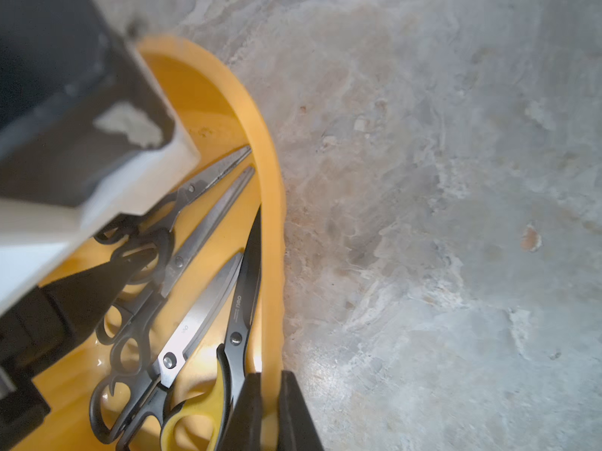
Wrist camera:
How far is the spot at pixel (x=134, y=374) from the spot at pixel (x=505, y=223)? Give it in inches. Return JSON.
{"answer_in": 8.9}
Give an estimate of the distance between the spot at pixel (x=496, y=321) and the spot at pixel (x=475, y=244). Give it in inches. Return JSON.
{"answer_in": 1.5}
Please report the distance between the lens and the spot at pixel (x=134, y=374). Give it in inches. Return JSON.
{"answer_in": 5.9}
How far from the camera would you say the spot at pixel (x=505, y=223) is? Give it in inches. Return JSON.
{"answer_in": 5.3}
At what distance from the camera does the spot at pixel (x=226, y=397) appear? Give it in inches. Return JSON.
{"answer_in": 5.3}
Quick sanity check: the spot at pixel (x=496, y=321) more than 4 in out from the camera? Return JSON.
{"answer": true}
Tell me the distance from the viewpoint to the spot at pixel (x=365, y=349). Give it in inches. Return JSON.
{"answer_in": 5.9}
